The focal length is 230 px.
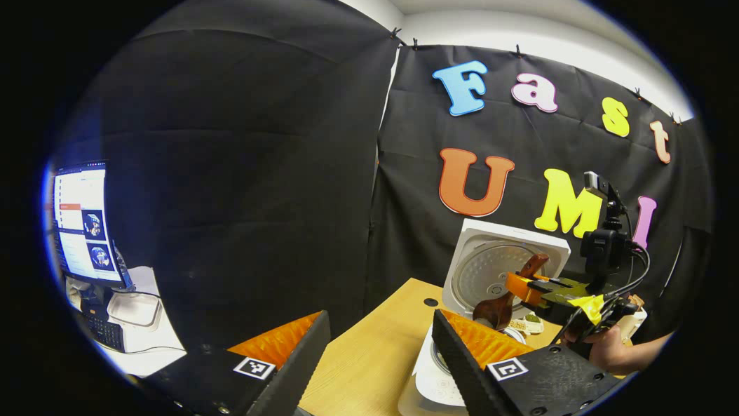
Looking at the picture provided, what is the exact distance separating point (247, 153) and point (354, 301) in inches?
35.39

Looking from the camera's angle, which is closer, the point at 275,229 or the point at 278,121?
the point at 278,121

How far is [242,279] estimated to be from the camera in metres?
0.61

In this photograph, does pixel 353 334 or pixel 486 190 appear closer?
pixel 353 334

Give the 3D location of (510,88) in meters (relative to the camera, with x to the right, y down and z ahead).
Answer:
(0.626, -0.642, 0.732)

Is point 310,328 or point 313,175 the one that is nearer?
point 310,328

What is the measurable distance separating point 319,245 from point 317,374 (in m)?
0.57

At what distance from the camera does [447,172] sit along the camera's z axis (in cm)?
89.5

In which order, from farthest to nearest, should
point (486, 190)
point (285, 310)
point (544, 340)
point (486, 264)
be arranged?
point (486, 190) > point (285, 310) > point (544, 340) > point (486, 264)

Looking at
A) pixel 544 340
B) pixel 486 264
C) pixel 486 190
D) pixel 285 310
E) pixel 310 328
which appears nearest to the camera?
pixel 310 328

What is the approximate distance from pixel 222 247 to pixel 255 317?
1.058 feet

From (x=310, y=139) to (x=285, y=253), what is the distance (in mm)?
449

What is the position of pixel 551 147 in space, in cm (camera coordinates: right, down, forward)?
(75.6, -30.5, 68.0)

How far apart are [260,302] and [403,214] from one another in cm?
71.2

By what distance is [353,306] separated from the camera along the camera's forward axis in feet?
3.41

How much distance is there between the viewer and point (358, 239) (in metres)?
1.00

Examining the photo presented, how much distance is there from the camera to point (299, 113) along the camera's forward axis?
65.9 cm

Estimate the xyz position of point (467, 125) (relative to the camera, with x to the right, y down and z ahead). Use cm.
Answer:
(41.9, -41.6, 85.5)

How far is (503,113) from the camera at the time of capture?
0.77 meters

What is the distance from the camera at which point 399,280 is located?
98.3cm

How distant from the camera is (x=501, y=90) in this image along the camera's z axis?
0.76 m

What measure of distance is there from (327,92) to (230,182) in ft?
1.61

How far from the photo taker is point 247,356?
7.1 centimetres
